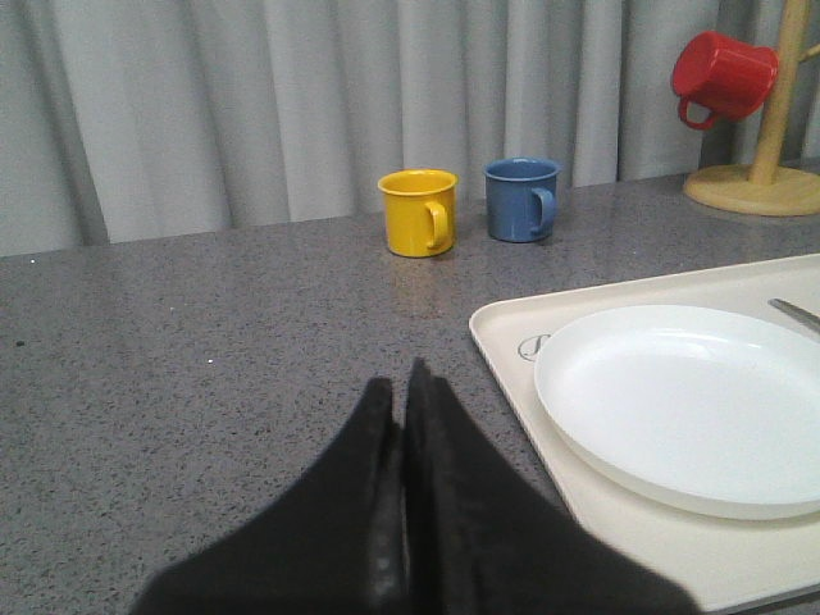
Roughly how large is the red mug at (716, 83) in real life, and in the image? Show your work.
Real size ≈ 9.3 cm
Edges: (673, 70), (765, 98)
Size in pixels = √((765 - 673)² + (98 - 70)²) = 96 px
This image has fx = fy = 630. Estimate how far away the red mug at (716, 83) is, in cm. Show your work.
Depth = focal length · real size / size in pixels = 630 · 9.3 / 96 = 61.0 cm
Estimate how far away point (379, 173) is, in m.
0.746
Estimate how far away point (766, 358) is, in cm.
40.7
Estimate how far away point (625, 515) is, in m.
0.309
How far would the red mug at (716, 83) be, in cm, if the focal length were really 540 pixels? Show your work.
Depth = focal length · real size / size in pixels = 540 · 9.3 / 96 = 52.3 cm
